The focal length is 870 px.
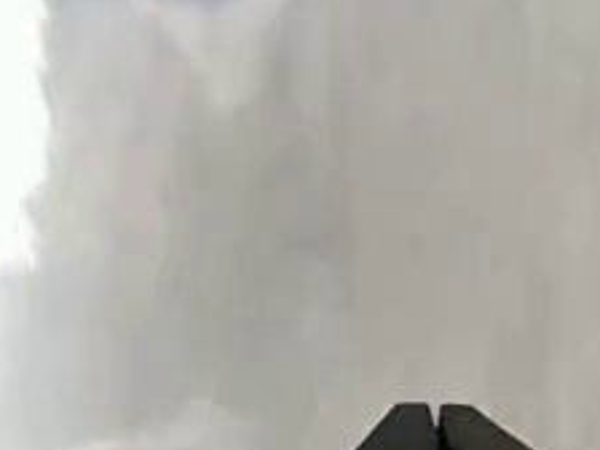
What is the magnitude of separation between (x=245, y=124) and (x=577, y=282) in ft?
0.253

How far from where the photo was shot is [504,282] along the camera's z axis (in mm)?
179

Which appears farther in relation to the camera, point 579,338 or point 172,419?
point 579,338

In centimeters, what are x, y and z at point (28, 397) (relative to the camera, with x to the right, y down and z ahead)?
(-4.8, 3.0, 15.1)

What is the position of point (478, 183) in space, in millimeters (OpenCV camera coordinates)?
(38, -9, 186)

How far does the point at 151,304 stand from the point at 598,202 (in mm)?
100

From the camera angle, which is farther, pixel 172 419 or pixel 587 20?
pixel 587 20

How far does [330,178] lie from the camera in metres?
0.179

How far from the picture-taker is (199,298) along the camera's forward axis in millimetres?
164

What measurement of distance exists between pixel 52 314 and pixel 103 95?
0.046m

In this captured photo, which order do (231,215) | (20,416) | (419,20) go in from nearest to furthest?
(20,416) → (231,215) → (419,20)

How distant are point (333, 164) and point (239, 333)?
0.041m

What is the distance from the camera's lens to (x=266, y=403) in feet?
0.523

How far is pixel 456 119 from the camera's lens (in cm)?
19.0

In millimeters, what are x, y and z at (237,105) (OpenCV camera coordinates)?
(-13, -24, 181)

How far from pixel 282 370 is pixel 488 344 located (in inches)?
1.69

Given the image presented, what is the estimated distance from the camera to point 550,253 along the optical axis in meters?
0.183

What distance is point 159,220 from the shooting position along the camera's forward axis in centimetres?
16.8

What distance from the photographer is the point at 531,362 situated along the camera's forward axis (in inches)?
6.83

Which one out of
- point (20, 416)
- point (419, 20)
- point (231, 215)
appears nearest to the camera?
point (20, 416)

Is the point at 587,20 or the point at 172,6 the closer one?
the point at 172,6

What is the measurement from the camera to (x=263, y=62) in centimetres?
18.6
